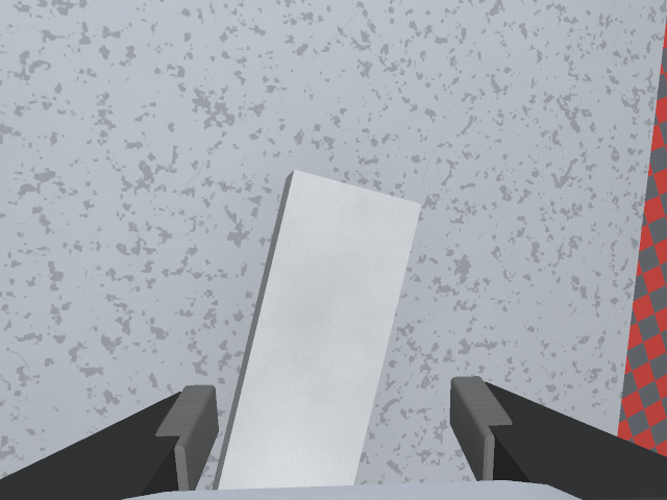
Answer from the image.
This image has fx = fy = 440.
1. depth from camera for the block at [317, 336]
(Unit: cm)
15.9
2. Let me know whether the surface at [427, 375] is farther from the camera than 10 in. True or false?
False
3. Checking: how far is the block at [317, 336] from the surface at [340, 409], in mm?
29
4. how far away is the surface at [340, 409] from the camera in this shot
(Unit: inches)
6.4
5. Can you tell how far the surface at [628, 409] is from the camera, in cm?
22.6
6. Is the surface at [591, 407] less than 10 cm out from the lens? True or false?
False
